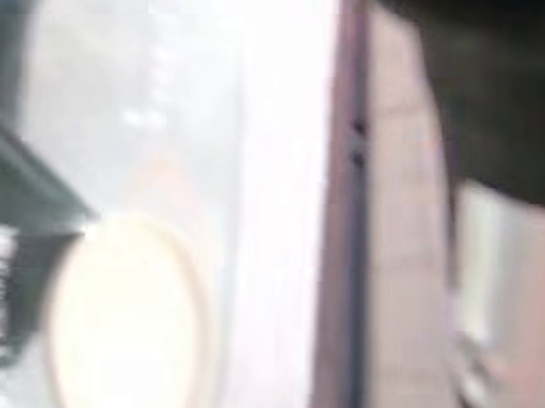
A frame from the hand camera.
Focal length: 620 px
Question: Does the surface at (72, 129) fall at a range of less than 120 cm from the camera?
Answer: yes

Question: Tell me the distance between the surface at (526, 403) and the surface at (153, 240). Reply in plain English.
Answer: ~42.9 cm

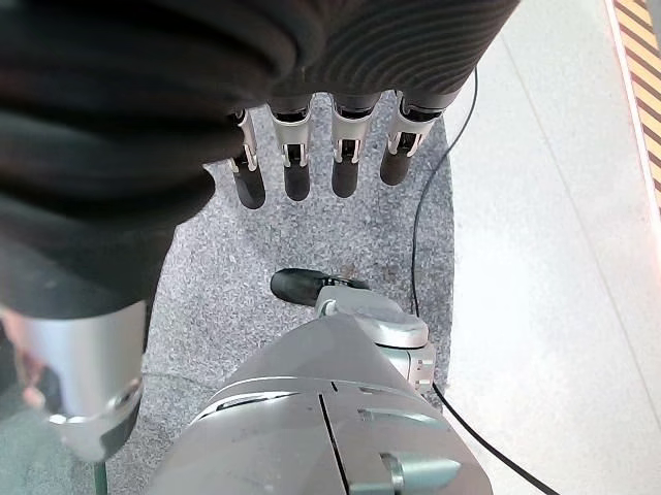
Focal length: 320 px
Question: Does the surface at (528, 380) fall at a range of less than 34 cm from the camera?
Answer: no

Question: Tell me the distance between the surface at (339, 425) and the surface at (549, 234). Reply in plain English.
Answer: ~72.1 cm

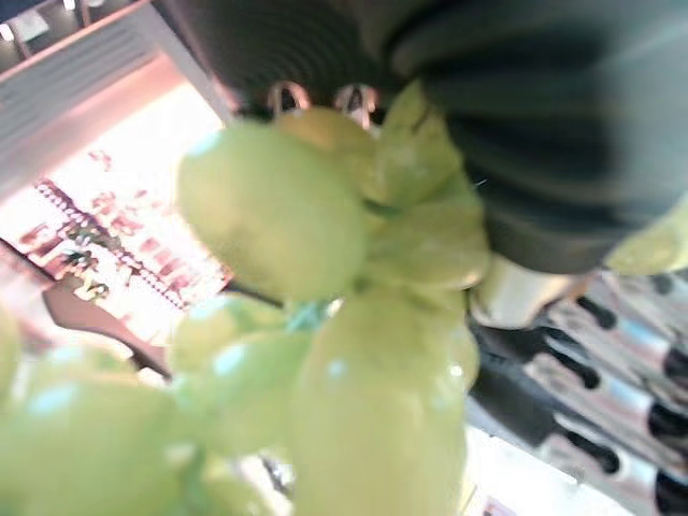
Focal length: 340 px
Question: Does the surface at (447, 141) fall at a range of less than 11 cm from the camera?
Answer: yes

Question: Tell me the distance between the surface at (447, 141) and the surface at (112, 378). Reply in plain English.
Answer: ~8.4 cm

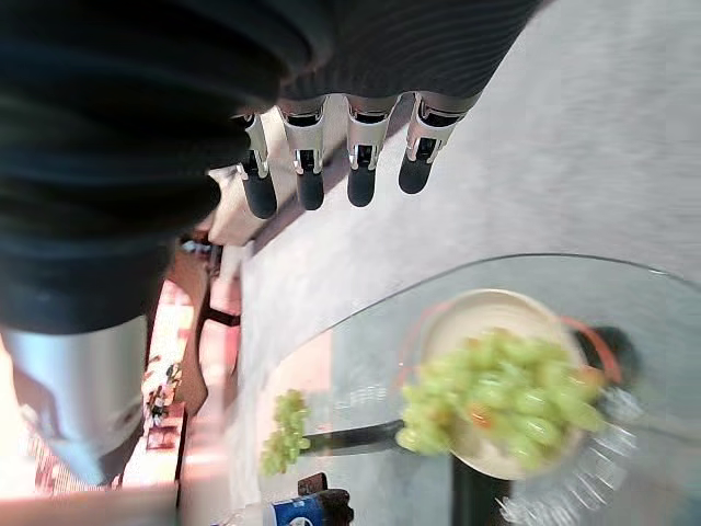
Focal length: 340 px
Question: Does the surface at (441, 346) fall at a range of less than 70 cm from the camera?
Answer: yes

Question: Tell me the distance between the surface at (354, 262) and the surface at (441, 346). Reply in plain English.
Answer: ~91.0 cm

